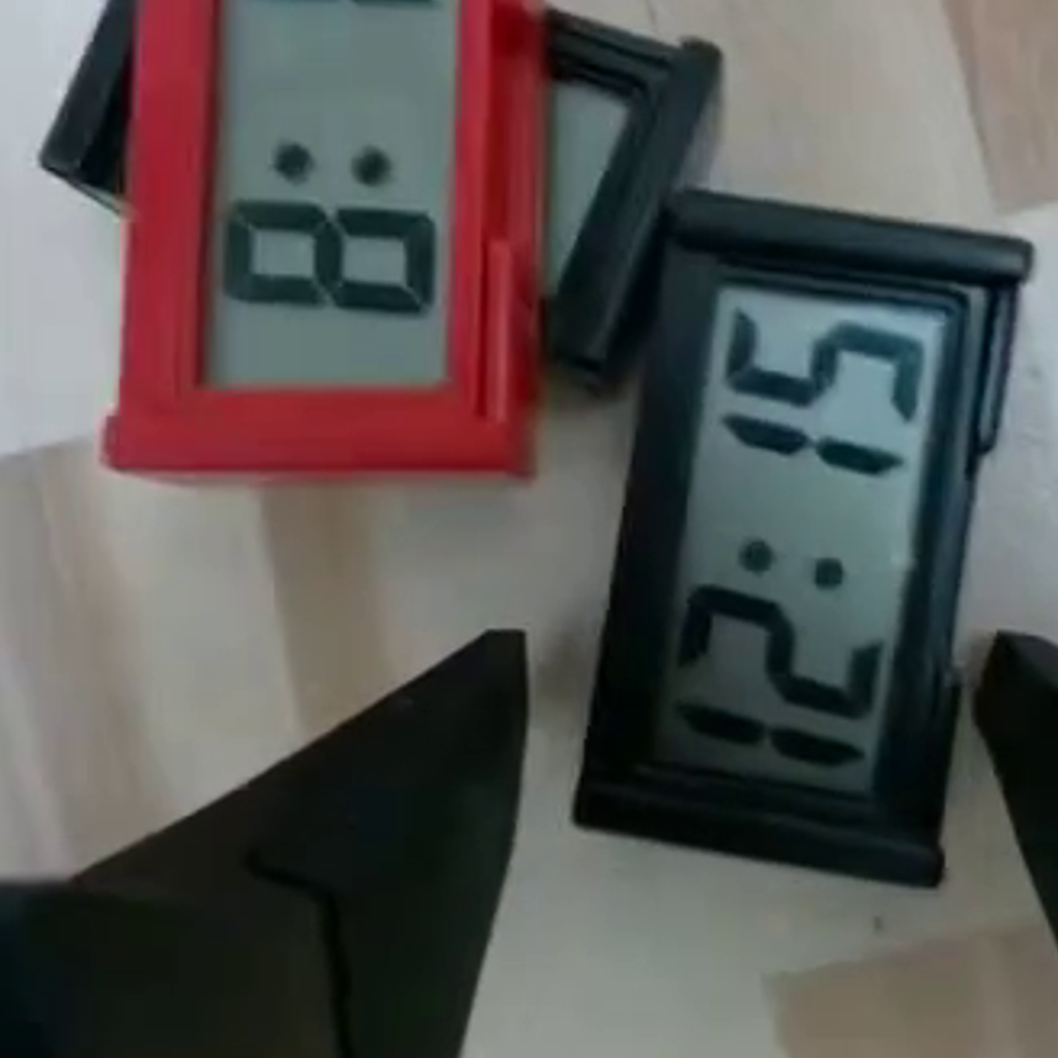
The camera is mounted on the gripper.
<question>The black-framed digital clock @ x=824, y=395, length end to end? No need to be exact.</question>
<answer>6cm.</answer>
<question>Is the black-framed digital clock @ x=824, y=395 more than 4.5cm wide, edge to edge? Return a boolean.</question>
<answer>False</answer>
